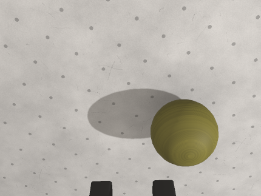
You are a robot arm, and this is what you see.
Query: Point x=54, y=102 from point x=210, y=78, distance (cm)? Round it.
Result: The segment joining point x=54, y=102 and point x=210, y=78 has a length of 17 cm.
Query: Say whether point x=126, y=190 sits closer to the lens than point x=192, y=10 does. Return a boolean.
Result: false
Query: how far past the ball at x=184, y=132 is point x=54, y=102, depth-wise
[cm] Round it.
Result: From the camera, point x=54, y=102 is more distant than the ball at x=184, y=132 by 5 cm.
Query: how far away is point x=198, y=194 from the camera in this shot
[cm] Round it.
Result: Point x=198, y=194 is at a depth of 37 cm.
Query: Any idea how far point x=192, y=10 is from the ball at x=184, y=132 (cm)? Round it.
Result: The ball at x=184, y=132 lies at a distance from point x=192, y=10 of about 11 cm.
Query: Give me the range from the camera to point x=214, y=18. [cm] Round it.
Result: From the viewpoint of this photo, point x=214, y=18 is 24 cm away.
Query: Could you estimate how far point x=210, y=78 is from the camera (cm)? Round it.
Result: Looking through the camera, point x=210, y=78 is about 27 cm away.
